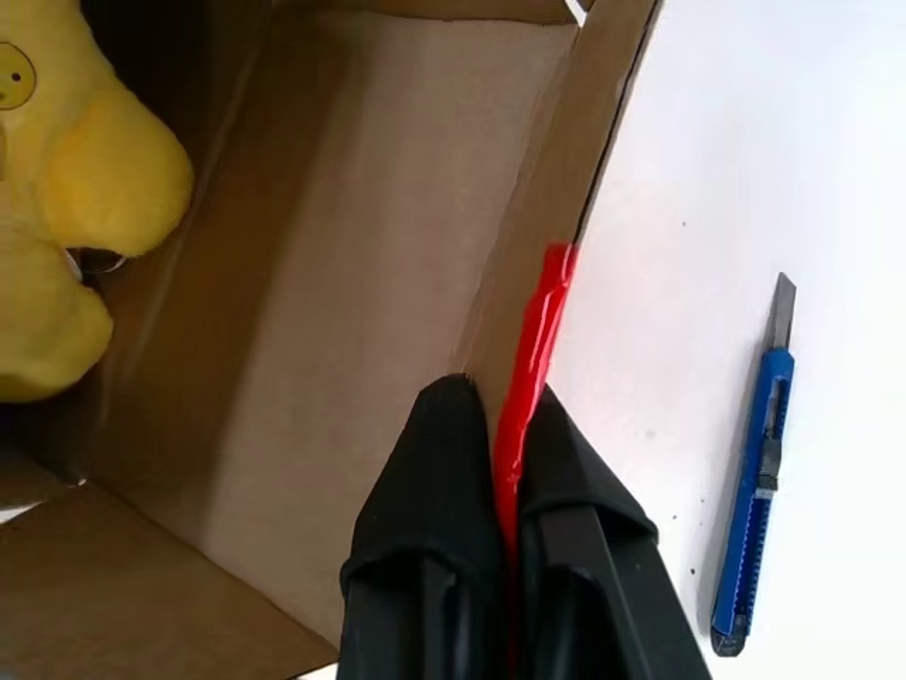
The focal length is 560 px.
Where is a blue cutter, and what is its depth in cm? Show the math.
Position in the image: (750, 510)
Edges: (741, 463), (778, 470)
Apparent size = √((778 - 741)² + (470 - 463)²) = 38 px
Physical size ≈ 1.6 cm
Depth = focal length · physical size / apparent size = 560 · 1.6 / 38 = 23.6 cm
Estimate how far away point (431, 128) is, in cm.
15.3
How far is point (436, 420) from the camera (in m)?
0.072
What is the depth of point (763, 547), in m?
0.233
